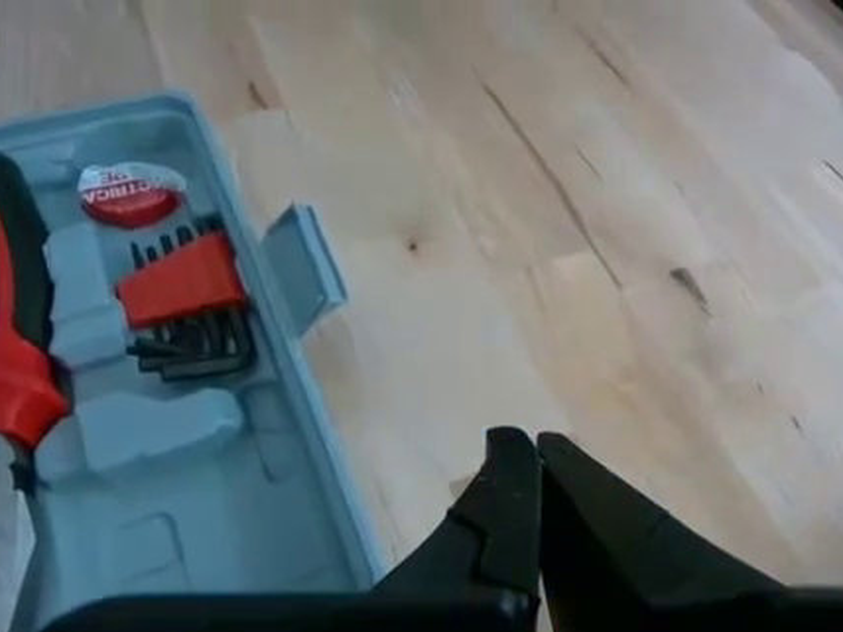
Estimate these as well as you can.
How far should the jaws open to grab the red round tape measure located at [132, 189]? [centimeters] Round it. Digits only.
3
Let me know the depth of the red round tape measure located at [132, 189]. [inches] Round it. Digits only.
9
